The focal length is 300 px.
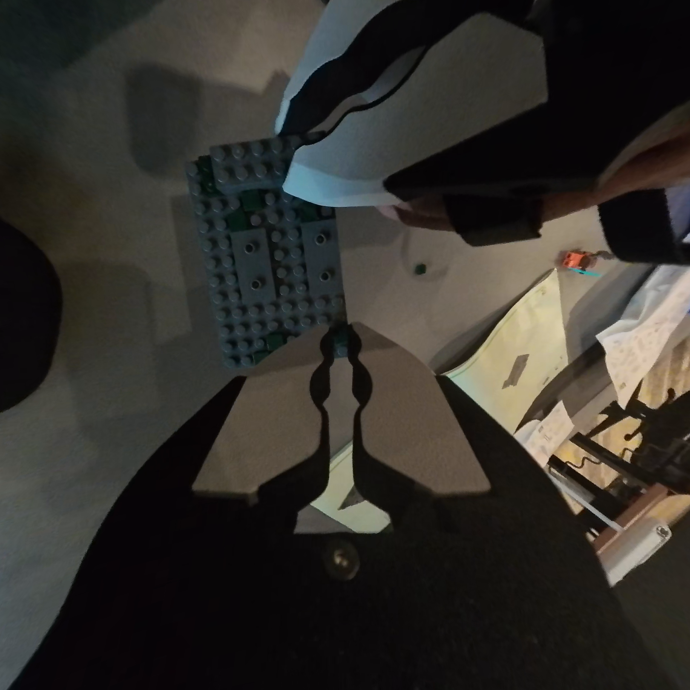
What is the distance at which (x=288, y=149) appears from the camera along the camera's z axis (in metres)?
0.124

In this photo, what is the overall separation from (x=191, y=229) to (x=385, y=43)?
5.93 inches

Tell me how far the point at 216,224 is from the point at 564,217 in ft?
1.164

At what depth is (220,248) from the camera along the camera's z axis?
141 millimetres

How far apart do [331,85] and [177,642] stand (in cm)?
14.6

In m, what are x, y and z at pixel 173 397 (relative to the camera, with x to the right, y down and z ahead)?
(-0.133, 0.041, 0.233)

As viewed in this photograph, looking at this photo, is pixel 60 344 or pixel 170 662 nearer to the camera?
pixel 170 662

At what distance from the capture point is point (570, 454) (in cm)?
242.0

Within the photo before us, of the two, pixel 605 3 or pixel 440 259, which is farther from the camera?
pixel 440 259

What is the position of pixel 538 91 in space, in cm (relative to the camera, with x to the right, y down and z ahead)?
(4.1, -5.3, 6.5)

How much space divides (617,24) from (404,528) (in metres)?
0.102

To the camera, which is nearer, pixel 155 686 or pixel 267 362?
pixel 155 686

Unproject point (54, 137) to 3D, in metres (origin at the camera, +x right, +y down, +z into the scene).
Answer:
(-0.148, -0.106, 0.154)

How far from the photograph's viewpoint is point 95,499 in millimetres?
240

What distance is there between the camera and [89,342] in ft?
0.642

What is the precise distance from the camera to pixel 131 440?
0.764ft

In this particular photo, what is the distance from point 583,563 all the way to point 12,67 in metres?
0.271

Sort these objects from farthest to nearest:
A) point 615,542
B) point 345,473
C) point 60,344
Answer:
point 615,542, point 345,473, point 60,344

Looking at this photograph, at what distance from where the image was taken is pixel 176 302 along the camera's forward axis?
20.7 centimetres

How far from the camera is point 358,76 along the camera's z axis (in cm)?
10.0

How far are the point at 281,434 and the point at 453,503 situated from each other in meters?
0.042

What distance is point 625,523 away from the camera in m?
1.208

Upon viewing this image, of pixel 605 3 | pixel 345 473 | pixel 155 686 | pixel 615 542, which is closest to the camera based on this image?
pixel 155 686
